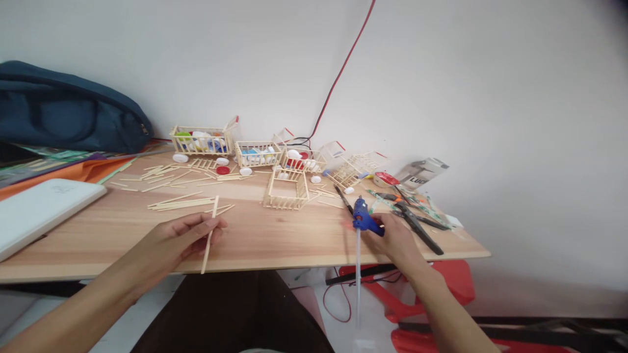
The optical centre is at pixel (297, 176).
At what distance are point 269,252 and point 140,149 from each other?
423mm

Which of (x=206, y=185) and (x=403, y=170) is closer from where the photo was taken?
(x=206, y=185)

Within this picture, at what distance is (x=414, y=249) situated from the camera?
0.903 ft

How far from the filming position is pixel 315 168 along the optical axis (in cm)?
47.4

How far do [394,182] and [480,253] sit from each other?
1.097 ft

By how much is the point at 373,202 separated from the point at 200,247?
0.462 meters

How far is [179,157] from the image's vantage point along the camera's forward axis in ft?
1.272

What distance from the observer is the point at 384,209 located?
1.545 feet

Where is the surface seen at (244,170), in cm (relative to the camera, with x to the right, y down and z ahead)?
(-14.2, -2.3, 41.7)

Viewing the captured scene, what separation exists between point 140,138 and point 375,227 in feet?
1.887

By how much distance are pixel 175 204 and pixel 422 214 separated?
68.5 cm

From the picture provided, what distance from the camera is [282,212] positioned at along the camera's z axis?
0.353 m

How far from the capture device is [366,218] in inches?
13.36

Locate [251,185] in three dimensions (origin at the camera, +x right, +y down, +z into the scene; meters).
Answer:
(-0.118, 0.032, 0.397)

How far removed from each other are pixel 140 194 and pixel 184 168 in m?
0.112

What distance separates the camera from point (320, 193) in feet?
1.479

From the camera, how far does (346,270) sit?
93.4 centimetres

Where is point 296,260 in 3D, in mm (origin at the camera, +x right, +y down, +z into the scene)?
(-3, 201, 280)

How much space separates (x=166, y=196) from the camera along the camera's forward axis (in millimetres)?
310
